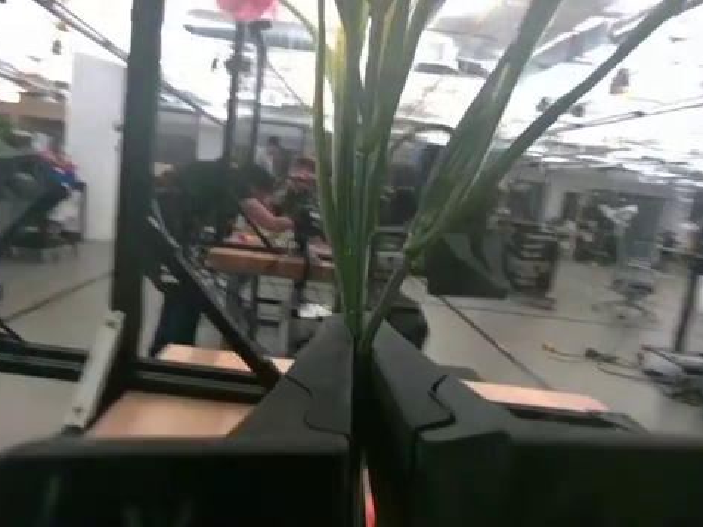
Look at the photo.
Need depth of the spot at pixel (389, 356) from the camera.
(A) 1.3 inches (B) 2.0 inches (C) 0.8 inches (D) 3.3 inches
D
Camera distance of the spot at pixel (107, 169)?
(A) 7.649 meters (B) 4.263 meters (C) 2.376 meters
B
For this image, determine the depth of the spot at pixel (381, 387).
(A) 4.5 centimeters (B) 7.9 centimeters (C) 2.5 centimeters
B
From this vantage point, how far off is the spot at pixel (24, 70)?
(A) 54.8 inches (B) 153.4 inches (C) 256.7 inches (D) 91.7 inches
B
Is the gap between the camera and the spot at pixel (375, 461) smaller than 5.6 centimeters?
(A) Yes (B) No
B
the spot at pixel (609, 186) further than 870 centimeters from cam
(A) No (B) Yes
A
